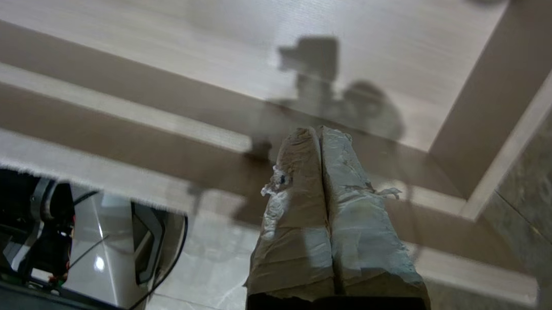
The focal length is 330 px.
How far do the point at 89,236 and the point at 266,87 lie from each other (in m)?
0.378

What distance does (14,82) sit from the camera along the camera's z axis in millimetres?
293

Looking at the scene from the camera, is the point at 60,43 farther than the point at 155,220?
No

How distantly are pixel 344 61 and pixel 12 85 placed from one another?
315 mm

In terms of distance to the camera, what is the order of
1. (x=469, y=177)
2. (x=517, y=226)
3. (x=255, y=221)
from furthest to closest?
(x=517, y=226), (x=469, y=177), (x=255, y=221)

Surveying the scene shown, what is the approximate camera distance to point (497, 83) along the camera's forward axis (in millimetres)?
307

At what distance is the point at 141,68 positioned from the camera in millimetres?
374

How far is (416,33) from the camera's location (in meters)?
0.343

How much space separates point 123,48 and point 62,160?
19.3 cm

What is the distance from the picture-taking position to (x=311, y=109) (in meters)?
0.389

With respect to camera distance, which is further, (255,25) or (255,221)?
(255,25)

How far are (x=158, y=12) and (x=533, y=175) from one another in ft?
1.560

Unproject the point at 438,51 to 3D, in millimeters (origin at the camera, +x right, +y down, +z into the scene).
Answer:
(176, -112, 348)

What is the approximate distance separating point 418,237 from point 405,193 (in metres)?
0.054

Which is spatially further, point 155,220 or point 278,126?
point 155,220

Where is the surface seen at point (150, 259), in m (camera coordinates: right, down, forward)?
(-0.224, 0.186, 0.592)

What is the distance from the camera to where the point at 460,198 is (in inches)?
12.06

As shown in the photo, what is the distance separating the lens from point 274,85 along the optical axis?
15.06 inches

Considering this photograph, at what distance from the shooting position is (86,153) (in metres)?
0.244

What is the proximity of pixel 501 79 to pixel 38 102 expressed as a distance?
1.367 ft

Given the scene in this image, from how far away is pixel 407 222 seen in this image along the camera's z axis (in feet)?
0.904

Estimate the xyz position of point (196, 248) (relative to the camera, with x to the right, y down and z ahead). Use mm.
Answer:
(-197, 234, 823)

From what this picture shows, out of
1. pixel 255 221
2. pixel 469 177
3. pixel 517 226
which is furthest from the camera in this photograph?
pixel 517 226
